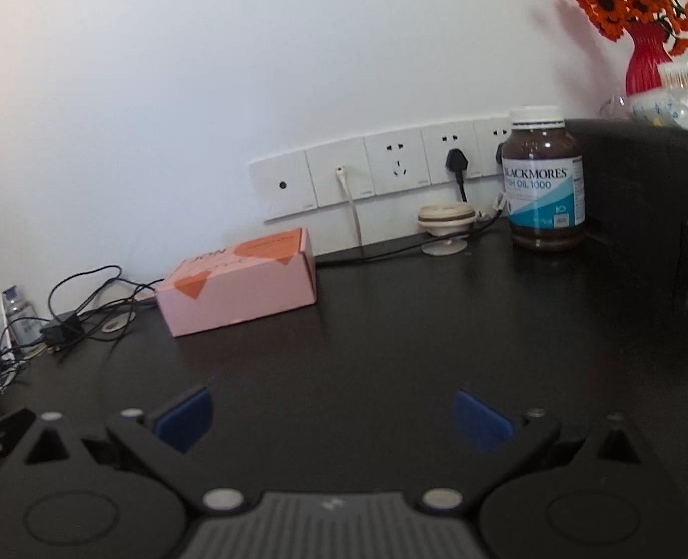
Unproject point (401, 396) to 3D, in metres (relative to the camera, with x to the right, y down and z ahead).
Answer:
(0.038, 0.076, 0.234)

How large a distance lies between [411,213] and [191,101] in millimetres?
381

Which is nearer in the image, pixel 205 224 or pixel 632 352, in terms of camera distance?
pixel 632 352

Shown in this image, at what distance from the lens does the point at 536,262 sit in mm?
373

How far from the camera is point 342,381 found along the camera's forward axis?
0.867 ft

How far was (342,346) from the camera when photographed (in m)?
0.310

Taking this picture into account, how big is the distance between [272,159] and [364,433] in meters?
0.430

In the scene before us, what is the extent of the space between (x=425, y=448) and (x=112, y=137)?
623 mm

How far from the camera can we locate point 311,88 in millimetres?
493

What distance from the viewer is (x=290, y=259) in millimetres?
378

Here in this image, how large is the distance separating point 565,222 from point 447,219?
0.166 meters

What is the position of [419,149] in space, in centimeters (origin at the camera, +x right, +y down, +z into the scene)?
(11.2, -19.3, 51.9)

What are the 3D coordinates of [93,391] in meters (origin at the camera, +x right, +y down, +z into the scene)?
(-0.267, 0.116, 0.318)

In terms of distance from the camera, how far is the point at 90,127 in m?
0.485

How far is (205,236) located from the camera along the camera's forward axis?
56.1cm

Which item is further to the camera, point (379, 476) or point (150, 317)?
point (150, 317)

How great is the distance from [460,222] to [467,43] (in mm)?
292

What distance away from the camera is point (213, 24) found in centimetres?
44.7

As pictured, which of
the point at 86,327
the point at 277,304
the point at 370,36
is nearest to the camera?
the point at 277,304

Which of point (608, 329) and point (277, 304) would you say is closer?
point (608, 329)

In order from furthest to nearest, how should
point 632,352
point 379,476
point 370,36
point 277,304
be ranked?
point 370,36, point 277,304, point 632,352, point 379,476

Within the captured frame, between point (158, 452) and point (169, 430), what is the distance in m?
0.031

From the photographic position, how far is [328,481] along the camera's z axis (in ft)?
0.592
